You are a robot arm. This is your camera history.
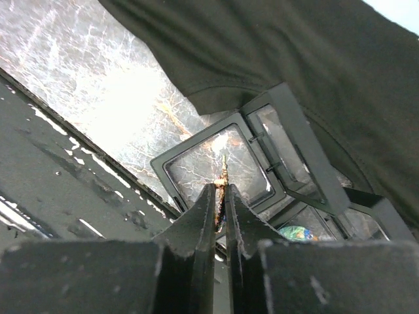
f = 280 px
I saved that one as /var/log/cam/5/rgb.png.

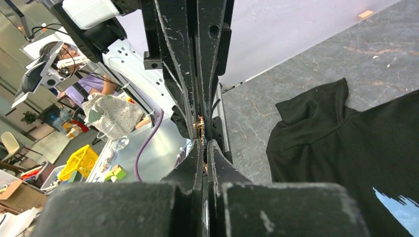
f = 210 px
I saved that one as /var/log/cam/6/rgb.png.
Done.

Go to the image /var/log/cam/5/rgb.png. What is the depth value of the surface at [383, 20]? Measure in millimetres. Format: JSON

{"estimate_mm": 200}

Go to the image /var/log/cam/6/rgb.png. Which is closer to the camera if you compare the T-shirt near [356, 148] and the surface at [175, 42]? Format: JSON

{"estimate": "surface at [175, 42]"}

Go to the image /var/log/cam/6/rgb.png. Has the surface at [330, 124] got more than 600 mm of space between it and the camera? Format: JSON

{"estimate": false}

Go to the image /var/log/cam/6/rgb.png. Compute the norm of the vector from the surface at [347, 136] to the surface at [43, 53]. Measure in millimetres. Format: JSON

{"estimate_mm": 857}

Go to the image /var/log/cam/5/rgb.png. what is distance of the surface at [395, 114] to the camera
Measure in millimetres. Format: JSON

{"estimate_mm": 199}

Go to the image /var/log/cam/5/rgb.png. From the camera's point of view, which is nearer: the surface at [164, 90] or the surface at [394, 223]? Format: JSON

{"estimate": "surface at [394, 223]"}

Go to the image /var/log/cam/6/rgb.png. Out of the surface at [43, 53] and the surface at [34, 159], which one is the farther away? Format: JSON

{"estimate": "surface at [34, 159]"}

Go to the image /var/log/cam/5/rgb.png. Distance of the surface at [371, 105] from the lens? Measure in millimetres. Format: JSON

{"estimate_mm": 197}

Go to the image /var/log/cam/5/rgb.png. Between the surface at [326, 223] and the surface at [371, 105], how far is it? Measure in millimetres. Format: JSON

{"estimate_mm": 91}

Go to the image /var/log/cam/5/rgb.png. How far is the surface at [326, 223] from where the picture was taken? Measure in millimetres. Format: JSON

{"estimate_mm": 200}

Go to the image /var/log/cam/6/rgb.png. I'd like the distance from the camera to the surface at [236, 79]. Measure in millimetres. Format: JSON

{"estimate_mm": 793}

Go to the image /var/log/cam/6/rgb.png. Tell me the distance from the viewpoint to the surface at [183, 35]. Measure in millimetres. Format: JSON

{"estimate_mm": 146}

